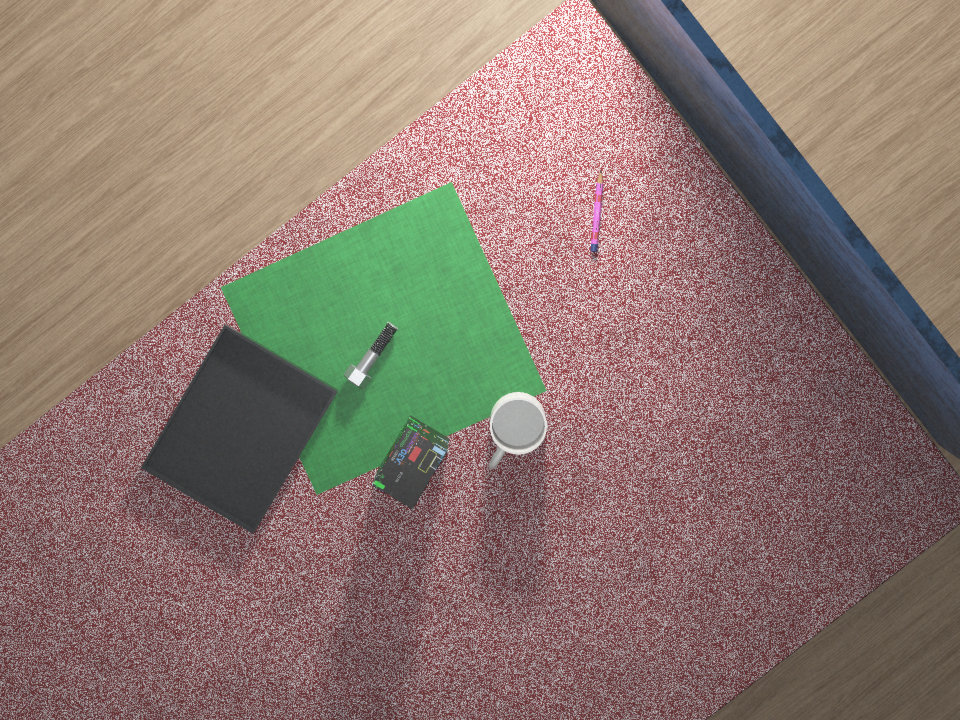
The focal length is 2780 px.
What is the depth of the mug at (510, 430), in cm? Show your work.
Real size ~ 7.8 cm
Endpoints: (490, 430), (545, 432)
Size in the image = sqrt((545 - 490)**2 + (432 - 430)**2) = 55 px
Distance from the camera = focal length * real size / size in the image = 2780 * 7.8 / 55 = 394.3 cm
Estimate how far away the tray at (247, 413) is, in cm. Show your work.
Real size ~ 23.8 cm
Endpoints: (197, 500), (281, 357)
Size in the image = sqrt((281 - 197)**2 + (500 - 357)**2) = 166 px
Distance from the camera = focal length * real size / size in the image = 2780 * 23.8 / 166 = 398.6 cm
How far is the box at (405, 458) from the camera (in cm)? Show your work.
Real size ~ 6.8 cm
Endpoints: (390, 449), (432, 475)
Size in the image = sqrt((432 - 390)**2 + (475 - 449)**2) = 49 px
Distance from the camera = focal length * real size / size in the image = 2780 * 6.8 / 49 = 385.8 cm
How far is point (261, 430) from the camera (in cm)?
396.2
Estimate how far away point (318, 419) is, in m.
3.939
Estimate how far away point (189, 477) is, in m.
3.968
